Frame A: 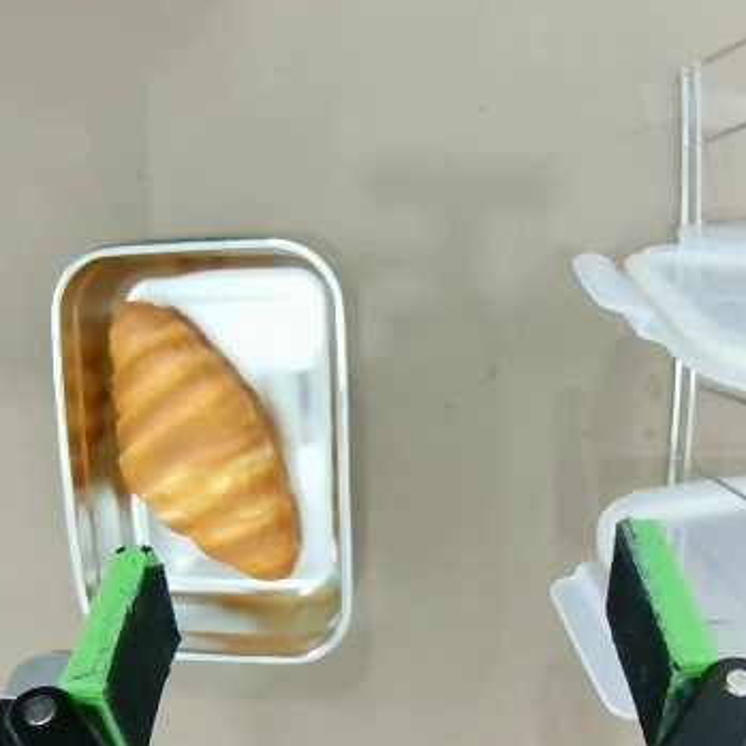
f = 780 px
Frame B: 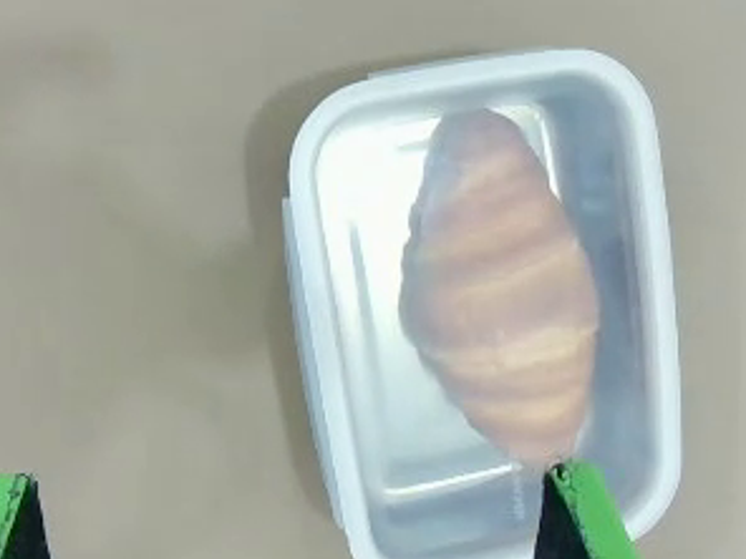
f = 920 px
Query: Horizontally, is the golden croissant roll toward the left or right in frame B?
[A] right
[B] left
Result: [A] right
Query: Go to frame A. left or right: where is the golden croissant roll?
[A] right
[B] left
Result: [B] left
